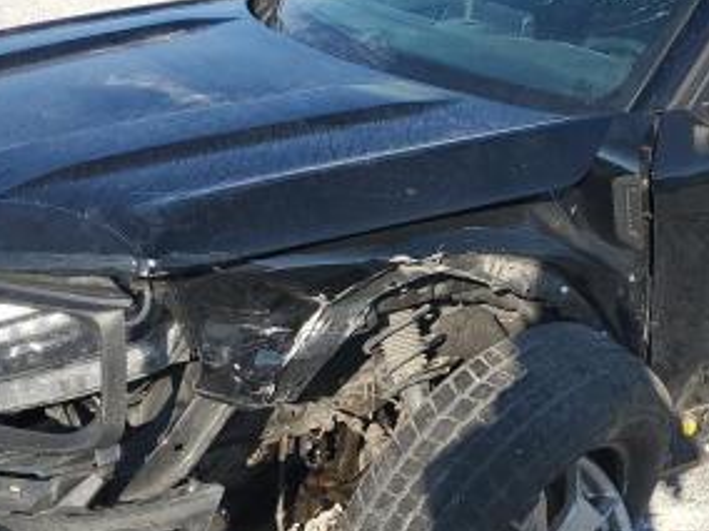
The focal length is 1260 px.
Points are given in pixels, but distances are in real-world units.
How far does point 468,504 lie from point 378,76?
117cm

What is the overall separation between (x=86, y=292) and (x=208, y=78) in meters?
0.98

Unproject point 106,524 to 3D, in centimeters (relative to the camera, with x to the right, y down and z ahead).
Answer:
(-46, 49, 248)

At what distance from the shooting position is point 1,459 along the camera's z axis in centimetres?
255

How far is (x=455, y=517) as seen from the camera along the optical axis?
2581 mm

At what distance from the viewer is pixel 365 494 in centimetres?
269

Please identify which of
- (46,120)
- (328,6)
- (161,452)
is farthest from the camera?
(328,6)

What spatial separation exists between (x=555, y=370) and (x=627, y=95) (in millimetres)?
688

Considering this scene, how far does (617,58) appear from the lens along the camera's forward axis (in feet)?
9.93

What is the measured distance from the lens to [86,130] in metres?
2.88

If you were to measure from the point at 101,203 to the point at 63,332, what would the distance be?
256 millimetres

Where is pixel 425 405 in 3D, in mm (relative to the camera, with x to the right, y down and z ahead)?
(155, 303, 2739)

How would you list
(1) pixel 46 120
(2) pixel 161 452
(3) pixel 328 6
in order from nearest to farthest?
(2) pixel 161 452 → (1) pixel 46 120 → (3) pixel 328 6

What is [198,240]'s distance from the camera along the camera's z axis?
2394 mm

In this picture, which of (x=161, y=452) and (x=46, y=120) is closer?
(x=161, y=452)

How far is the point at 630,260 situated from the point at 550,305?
0.22 meters

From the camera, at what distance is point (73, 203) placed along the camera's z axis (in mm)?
2523

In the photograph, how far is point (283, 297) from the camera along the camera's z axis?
8.08 ft

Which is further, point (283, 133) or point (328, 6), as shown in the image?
point (328, 6)

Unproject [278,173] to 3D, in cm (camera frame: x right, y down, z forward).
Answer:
(-15, -18, 256)

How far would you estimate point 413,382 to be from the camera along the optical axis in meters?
2.84

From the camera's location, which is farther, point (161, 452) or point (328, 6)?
point (328, 6)

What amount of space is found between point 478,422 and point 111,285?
0.81 metres
